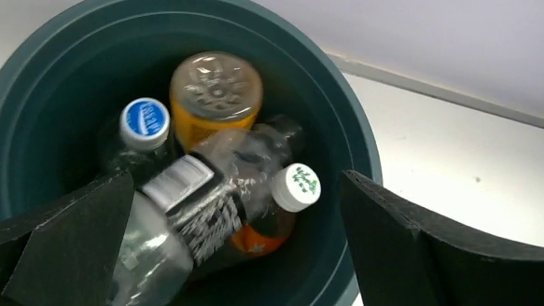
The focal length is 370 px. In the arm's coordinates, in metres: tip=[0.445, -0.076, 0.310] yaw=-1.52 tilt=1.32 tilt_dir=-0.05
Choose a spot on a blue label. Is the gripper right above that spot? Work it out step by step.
Blue label: pixel (146, 118)
Going straight down, the gripper lands at: (197, 210)
Offset right in the image ≈ -0.032 m
Offset up in the image ≈ 0.055 m
Image right, in the arm's axes = (cos(yaw), sin(yaw)) = (cos(-1.52), sin(-1.52)) = (0.051, -0.999)
Image up, in the arm's axes = (-sin(yaw), cos(yaw)) = (0.999, 0.051)
Move = offset right · image right + offset up · image up = -0.032 · (0.051, -0.999) + 0.055 · (0.999, 0.051) = (0.053, 0.035) m
Goal = tip + move = (0.445, -0.076) + (0.053, 0.035) = (0.498, -0.041) m
Distance to move = √(0.053² + 0.035²) = 0.064 m
Lined up (within 0.02 m)? 0.064 ≥ 0.02, so no
